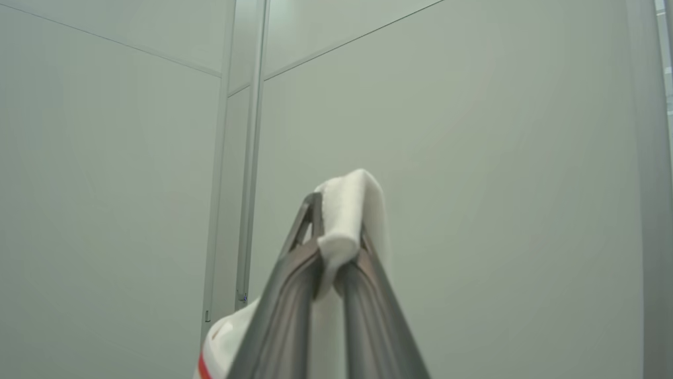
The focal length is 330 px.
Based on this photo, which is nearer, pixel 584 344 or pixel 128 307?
pixel 584 344

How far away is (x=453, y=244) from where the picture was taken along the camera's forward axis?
0.62 metres

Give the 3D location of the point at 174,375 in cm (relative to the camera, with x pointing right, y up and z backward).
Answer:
(-46.9, -54.1, -93.5)

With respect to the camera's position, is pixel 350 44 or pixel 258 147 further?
pixel 258 147

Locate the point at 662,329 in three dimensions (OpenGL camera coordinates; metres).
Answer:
(0.415, -0.178, -0.427)

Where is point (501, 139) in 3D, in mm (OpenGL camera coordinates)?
(288, 87, -583)

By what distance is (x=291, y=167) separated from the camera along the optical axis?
0.95 m

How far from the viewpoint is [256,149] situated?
1054 millimetres

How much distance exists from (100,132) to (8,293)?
0.45 m

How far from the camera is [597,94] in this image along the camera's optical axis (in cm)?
49.7

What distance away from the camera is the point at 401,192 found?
707 millimetres

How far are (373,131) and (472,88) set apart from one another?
0.751 feet

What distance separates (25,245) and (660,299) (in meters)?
1.20

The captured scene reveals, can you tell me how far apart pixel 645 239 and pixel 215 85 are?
1.15 m

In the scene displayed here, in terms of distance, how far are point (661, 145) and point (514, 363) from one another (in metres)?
0.38

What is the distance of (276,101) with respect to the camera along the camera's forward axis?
102.3cm

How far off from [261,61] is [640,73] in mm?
970

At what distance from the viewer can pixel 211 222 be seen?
1057 mm

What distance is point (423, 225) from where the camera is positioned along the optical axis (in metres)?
0.67

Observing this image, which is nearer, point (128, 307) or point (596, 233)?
point (596, 233)

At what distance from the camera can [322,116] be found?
2.881 feet
